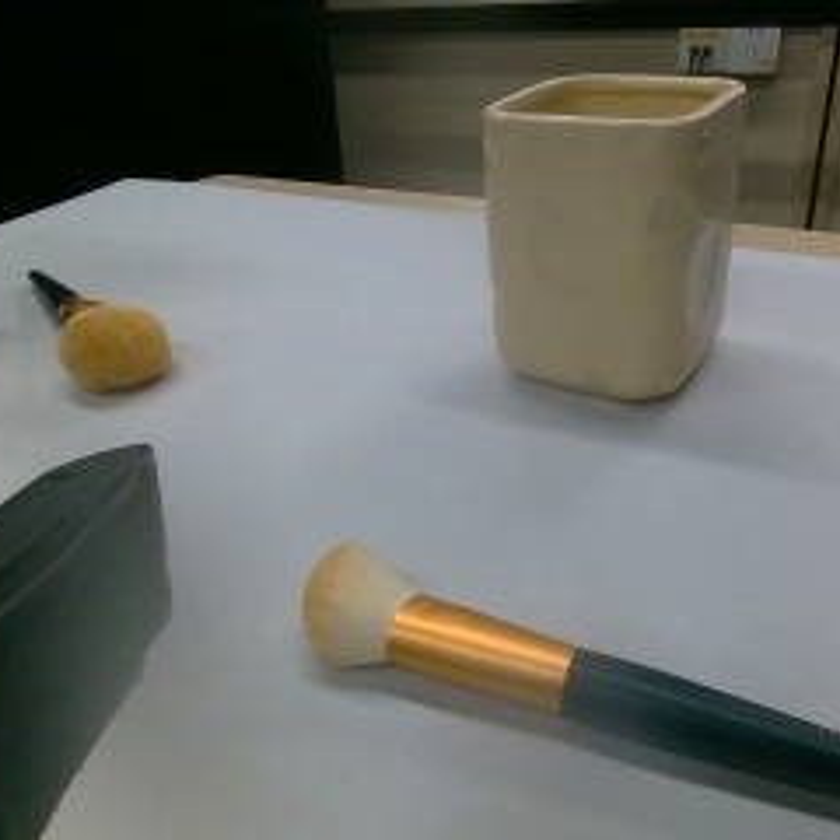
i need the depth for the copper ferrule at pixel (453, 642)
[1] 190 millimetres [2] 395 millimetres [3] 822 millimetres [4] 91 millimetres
[1] 190 millimetres
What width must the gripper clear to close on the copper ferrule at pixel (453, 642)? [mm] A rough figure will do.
18 millimetres
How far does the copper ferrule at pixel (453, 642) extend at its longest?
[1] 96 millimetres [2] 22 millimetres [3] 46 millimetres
[3] 46 millimetres
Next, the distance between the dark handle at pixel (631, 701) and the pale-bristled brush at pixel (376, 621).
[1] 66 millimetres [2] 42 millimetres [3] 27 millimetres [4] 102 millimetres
[1] 66 millimetres
